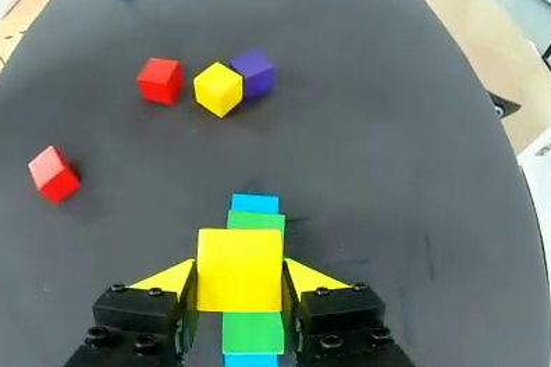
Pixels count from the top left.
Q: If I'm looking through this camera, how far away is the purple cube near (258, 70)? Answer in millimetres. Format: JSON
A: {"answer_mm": 249}
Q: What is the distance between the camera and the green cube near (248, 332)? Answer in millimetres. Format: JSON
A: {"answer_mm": 123}
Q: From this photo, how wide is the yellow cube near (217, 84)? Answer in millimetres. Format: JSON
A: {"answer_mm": 39}
